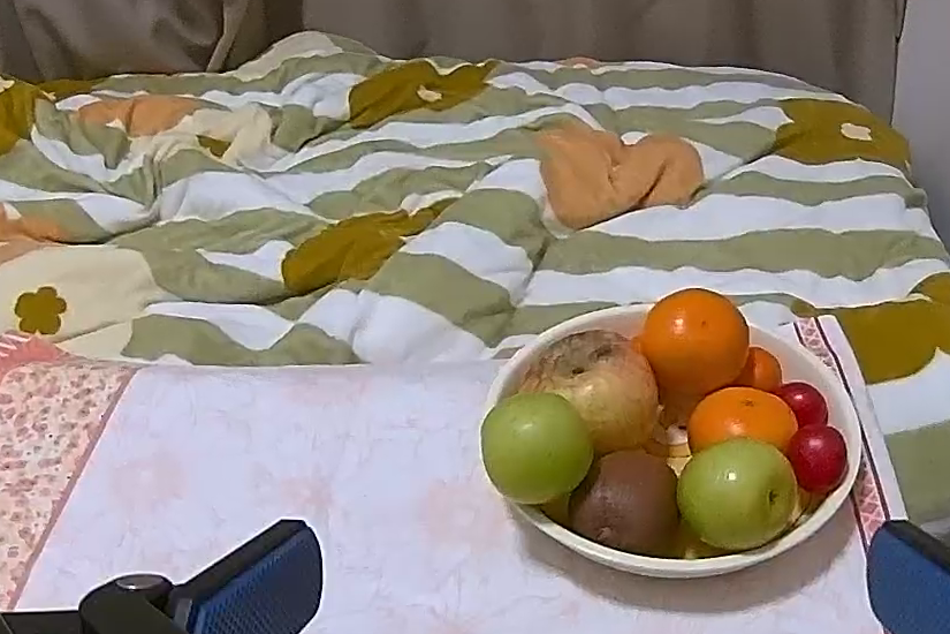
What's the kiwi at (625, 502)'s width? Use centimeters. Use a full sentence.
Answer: A grasp on the kiwi at (625, 502) requires a jaw opening of about 4.6 cm.
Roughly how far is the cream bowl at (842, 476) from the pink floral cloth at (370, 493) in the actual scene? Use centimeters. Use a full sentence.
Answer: Going straight from the cream bowl at (842, 476) to the pink floral cloth at (370, 493) covers 24.8 cm.
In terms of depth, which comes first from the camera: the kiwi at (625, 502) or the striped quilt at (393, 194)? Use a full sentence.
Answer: When the kiwi at (625, 502) and the striped quilt at (393, 194) are compared by distance to the camera, the closer is the kiwi.
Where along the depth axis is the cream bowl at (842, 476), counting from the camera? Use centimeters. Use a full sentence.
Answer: From the viewpoint of this photo, the cream bowl at (842, 476) is 41.0 cm away.
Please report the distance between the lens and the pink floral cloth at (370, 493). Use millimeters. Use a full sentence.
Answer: Looking through the camera, the pink floral cloth at (370, 493) is about 451 mm away.
